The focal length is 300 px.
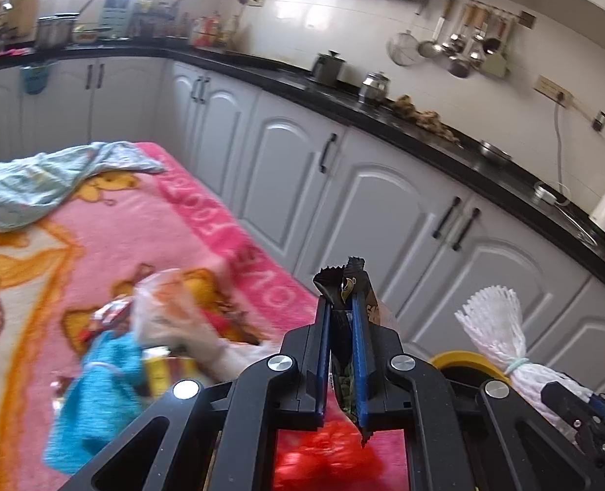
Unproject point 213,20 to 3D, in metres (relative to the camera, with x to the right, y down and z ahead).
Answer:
(-0.629, -1.445, 1.498)

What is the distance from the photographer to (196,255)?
15.66 inches

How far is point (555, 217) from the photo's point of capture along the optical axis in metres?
0.570

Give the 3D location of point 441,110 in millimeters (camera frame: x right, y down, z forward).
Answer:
(583, -583, 1097)

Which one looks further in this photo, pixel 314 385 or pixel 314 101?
pixel 314 101

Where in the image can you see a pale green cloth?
(19, 187)

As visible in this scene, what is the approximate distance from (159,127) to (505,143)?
1775mm

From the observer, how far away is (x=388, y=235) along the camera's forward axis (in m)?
0.839

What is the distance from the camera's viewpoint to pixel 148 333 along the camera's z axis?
219 mm

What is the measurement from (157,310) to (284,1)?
192.2 centimetres

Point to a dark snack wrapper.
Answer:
(347, 285)

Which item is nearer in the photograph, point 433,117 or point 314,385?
point 314,385

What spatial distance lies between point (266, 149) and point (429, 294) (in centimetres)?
73.4

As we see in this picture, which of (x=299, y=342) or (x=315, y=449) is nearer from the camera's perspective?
(x=299, y=342)

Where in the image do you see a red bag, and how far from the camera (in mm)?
(323, 461), 182 mm

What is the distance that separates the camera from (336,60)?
1.228 meters

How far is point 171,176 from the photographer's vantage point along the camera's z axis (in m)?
0.542

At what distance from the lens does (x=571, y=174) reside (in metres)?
0.810

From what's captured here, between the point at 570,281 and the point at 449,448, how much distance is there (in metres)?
0.792

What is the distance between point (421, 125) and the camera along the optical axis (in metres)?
1.016
